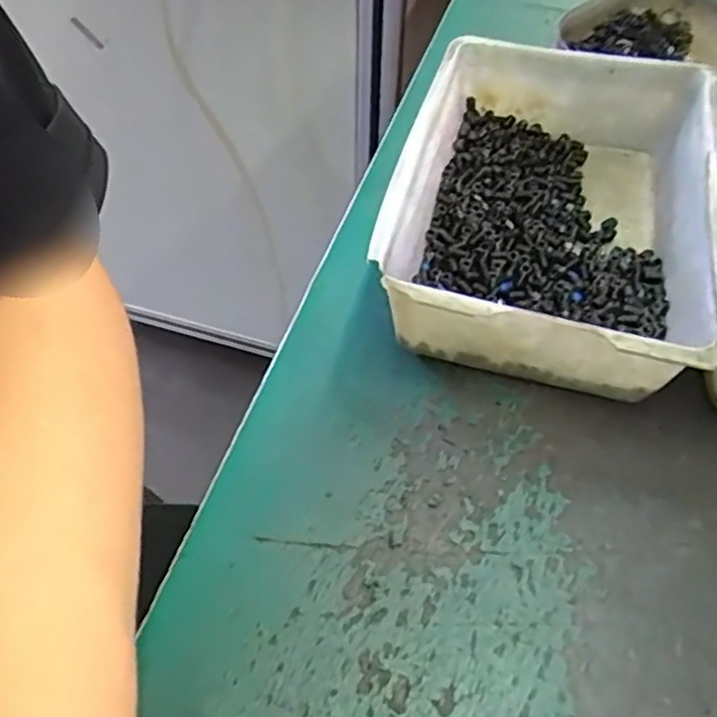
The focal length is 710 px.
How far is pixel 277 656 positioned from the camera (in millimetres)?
243

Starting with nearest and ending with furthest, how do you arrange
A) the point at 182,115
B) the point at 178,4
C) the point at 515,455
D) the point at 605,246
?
the point at 515,455
the point at 605,246
the point at 178,4
the point at 182,115

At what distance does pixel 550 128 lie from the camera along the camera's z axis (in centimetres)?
41.0

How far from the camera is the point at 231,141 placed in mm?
793

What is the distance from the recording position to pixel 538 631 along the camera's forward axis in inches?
9.63

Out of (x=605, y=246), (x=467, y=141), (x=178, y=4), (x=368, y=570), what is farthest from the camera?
(x=178, y=4)

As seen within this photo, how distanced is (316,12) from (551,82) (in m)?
0.377

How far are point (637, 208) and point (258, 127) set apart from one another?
52.1 centimetres

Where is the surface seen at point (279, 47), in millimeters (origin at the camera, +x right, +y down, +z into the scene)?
(-80, -318, 723)

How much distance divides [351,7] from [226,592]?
59.5 cm

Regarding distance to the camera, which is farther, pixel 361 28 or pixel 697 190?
pixel 361 28

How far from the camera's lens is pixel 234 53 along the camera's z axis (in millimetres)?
729

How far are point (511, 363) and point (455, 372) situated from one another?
1.05 inches

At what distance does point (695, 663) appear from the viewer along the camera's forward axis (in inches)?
9.28

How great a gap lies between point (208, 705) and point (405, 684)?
0.212 ft

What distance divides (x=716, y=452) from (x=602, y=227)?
0.133 m

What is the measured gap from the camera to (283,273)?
0.882 metres

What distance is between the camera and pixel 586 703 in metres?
0.231

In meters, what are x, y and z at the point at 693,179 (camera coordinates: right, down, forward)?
(0.155, -0.083, 0.324)

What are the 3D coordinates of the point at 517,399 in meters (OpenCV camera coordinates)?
(0.069, 0.018, 0.306)

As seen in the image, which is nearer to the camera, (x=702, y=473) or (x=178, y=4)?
(x=702, y=473)

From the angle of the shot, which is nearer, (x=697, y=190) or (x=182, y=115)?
(x=697, y=190)

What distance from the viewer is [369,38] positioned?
70.9cm
